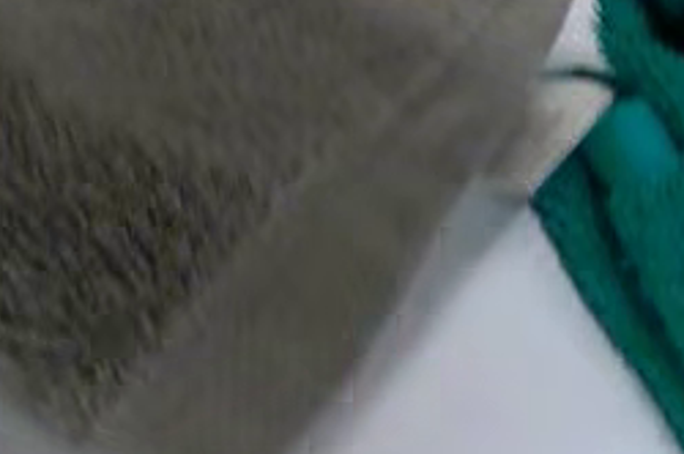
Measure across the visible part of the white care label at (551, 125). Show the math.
Real size ≈ 3.2 cm
Edges: (505, 195), (584, 77)
Size in pixels = sqrt((584 - 505)^2 + (195 - 77)^2) = 142 px
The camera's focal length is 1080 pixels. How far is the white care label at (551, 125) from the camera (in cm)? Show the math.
Depth = focal length * real size / size in pixels = 1080 * 3.2 / 142 = 24.3 cm
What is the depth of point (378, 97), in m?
0.226
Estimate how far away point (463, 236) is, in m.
0.221
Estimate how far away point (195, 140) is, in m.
0.189
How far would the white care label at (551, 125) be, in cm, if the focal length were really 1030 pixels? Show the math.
Depth = focal length * real size / size in pixels = 1030 * 3.2 / 142 = 23.2 cm
